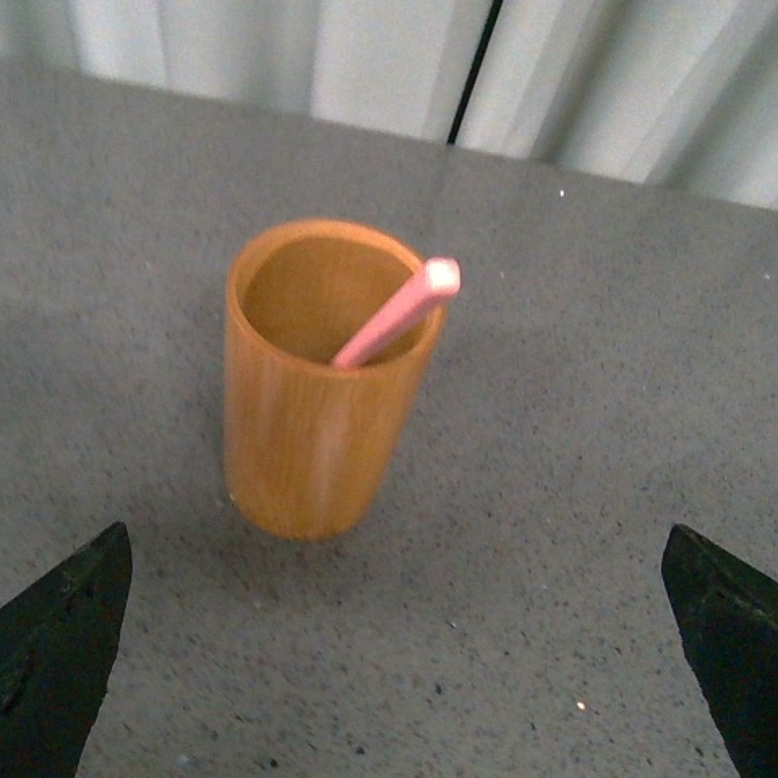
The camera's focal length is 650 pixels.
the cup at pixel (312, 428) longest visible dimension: 14 centimeters
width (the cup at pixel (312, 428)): 7 centimeters
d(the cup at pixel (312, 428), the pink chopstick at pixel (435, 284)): 10 centimeters
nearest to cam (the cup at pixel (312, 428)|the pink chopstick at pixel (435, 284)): the pink chopstick
